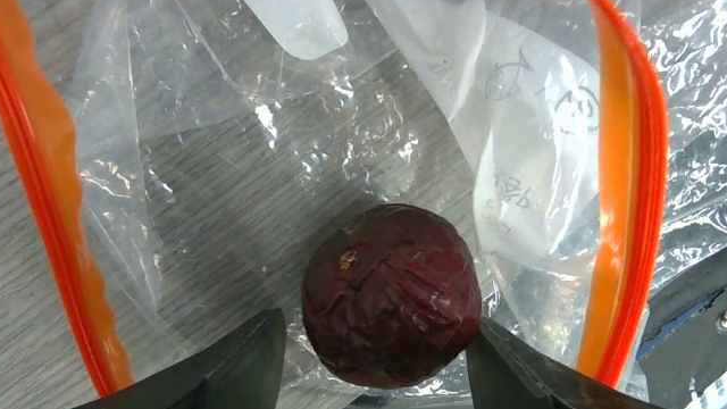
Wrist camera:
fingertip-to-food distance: 1.5 in
